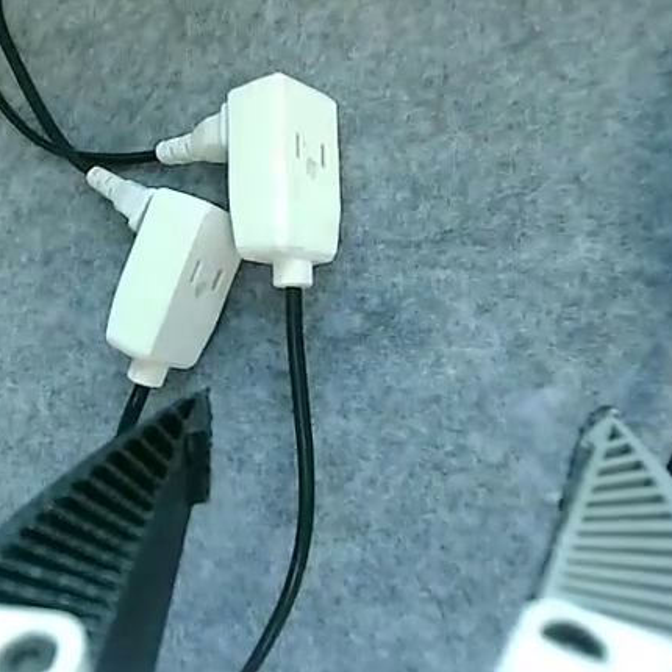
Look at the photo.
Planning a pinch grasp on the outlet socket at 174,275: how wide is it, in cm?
3.1 cm
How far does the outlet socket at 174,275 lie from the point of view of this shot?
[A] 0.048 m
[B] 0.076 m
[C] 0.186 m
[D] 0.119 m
C
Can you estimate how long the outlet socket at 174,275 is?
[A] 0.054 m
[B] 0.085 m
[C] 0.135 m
A
